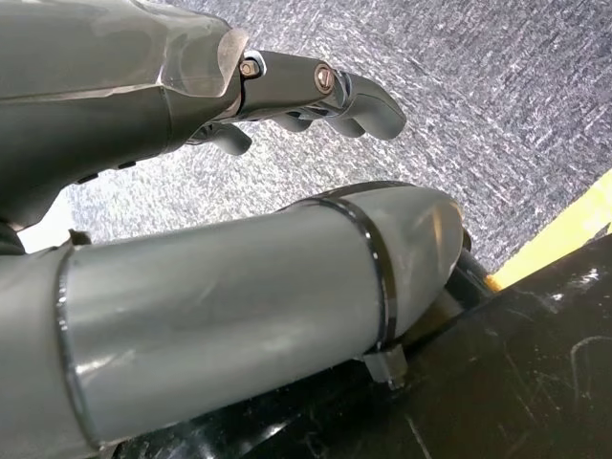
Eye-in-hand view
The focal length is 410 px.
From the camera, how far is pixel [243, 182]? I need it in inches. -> approx. 34.3 inches
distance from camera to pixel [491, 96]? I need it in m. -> approx. 0.574 metres
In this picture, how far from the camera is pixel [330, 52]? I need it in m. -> approx. 0.757 metres
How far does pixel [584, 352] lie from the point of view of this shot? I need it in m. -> approx. 0.066 metres
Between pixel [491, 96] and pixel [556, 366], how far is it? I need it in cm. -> approx. 59.2 centimetres
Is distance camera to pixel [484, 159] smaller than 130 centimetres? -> yes
